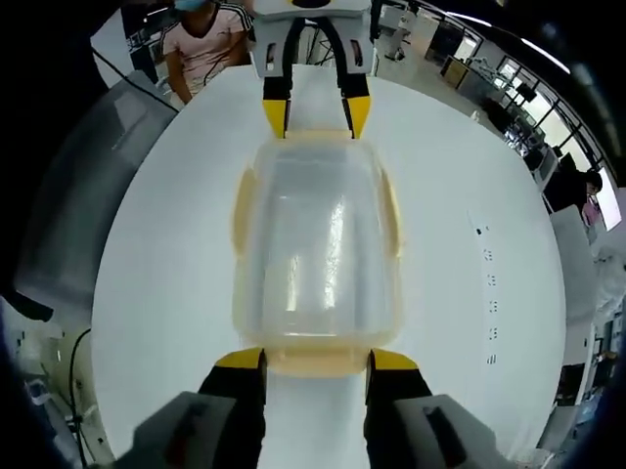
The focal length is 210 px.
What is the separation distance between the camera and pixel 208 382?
0.065 m

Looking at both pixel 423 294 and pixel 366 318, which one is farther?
pixel 423 294

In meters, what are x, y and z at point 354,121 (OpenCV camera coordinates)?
(0.035, -0.113, 0.153)

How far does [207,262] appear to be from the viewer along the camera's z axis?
202 mm

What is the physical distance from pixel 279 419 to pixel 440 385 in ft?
0.636

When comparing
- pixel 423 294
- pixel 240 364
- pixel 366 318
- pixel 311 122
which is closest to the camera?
pixel 240 364

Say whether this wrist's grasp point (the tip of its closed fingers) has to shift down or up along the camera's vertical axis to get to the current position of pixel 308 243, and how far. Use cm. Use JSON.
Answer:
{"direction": "up", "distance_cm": 6.1}

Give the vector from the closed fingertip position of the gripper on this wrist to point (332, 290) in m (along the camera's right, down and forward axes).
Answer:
(0.004, -0.021, 0.047)

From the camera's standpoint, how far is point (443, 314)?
0.210m

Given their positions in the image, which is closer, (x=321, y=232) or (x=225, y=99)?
(x=321, y=232)

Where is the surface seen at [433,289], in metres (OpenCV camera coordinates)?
(0.146, 0.048, 0.219)

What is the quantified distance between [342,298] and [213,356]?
0.142 m

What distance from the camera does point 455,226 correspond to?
257 mm

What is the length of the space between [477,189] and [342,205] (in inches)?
12.69

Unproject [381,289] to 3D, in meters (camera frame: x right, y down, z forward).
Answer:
(0.062, 0.036, 0.180)

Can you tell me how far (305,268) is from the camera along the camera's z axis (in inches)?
7.08

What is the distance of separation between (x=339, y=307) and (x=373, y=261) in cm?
5.3

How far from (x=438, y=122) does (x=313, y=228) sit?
0.466 metres

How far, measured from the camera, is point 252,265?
0.178m

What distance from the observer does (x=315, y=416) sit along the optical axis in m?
0.160

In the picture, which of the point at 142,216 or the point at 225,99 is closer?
the point at 142,216

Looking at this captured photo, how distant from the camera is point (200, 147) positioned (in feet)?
0.843

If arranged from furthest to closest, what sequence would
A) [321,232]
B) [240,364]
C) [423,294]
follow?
[423,294], [321,232], [240,364]

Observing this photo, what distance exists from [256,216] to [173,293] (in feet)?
0.419

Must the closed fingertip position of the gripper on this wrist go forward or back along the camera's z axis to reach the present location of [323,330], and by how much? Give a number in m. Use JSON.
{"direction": "forward", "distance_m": 0.035}

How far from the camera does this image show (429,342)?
197 mm

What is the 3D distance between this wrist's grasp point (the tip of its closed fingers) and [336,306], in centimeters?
4.4
